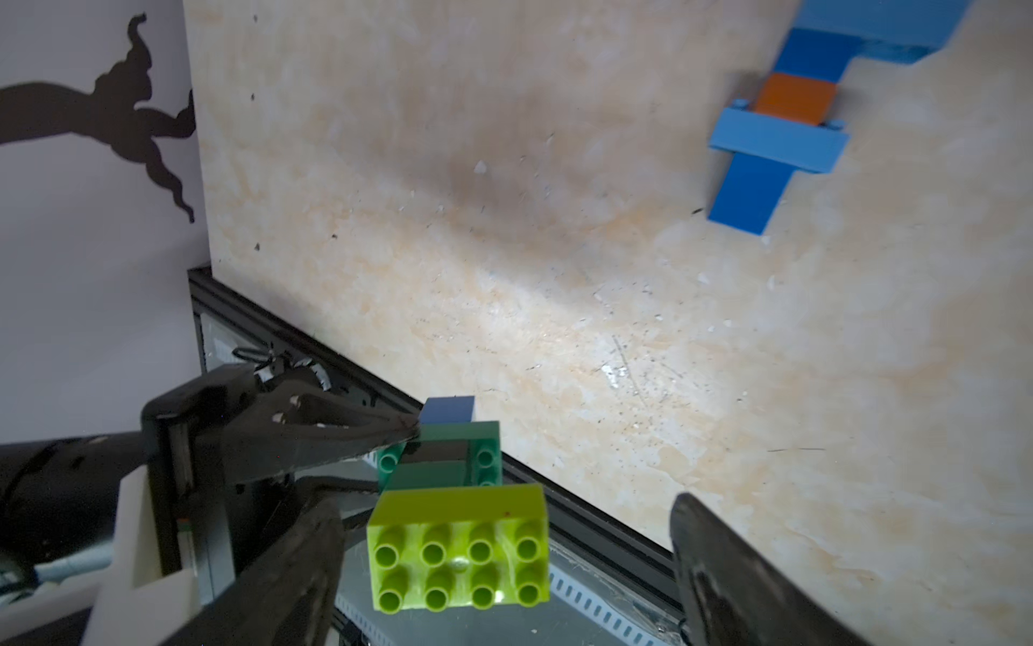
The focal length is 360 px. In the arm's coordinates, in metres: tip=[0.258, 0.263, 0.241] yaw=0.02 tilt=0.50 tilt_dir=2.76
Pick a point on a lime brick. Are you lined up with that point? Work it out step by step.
Lime brick: at (458, 558)
Where the gripper would land: (634, 305)
Offset right in the image ~ -0.025 m
Offset up in the image ~ -0.039 m
Image right, in the arm's axes = (cos(yaw), sin(yaw)) = (cos(0.02), sin(0.02)) = (1.000, 0.020)
Image up, in the arm's axes = (-sin(yaw), cos(yaw)) = (-0.020, 1.000)
Move = offset right * image right + offset up * image up = -0.025 * (1.000, 0.020) + (-0.039) * (-0.020, 1.000) = (-0.024, -0.040) m
Goal = tip + move = (0.258, 0.263) + (-0.024, -0.040) = (0.234, 0.223) m
Distance to move = sqrt((-0.024)**2 + (-0.040)**2) = 0.047 m
Lined up (within 0.02 m)? 0.047 >= 0.02, so no
